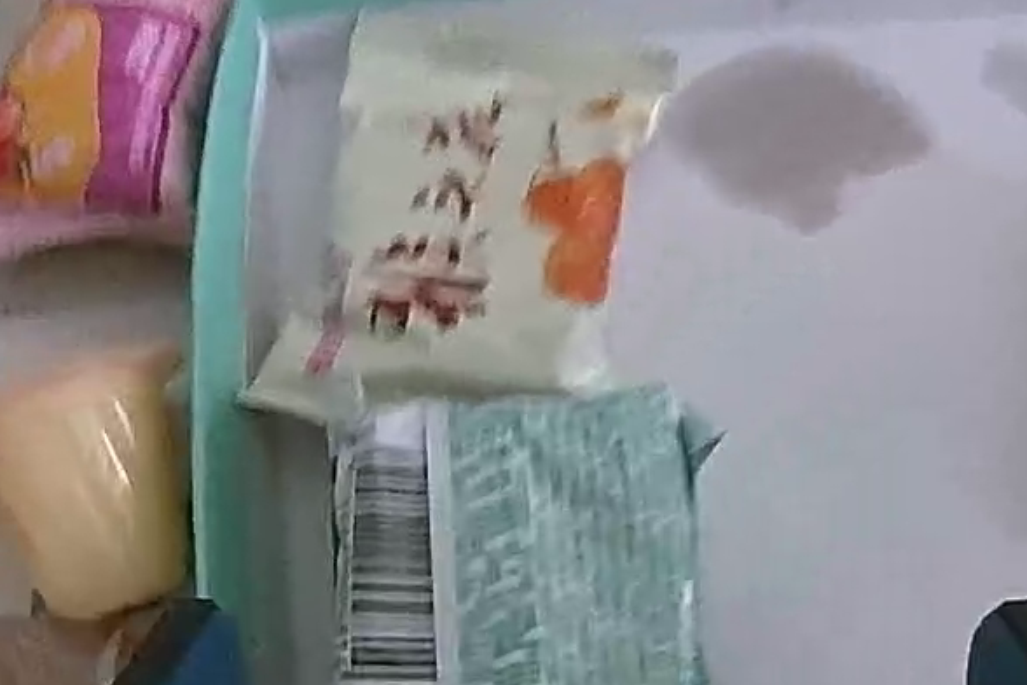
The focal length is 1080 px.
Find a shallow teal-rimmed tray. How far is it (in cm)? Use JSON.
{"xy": [222, 352], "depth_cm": 17.0}
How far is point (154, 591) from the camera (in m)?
0.162
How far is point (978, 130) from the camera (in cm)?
22.8
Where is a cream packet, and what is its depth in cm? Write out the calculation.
Position in the image: (484, 212)
Endpoints: (332, 203), (611, 264)
Span in the image = √((611 − 332)² + (264 − 203)²) = 286 px
True span ≈ 5.2 cm
Depth = focal length × true span / span in the image = 1080 × 5.2 / 286 = 19.6 cm
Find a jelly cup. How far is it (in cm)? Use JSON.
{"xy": [91, 474], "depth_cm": 15.5}
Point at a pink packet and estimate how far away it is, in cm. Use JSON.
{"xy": [135, 55], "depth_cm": 18.6}
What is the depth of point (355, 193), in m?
0.190
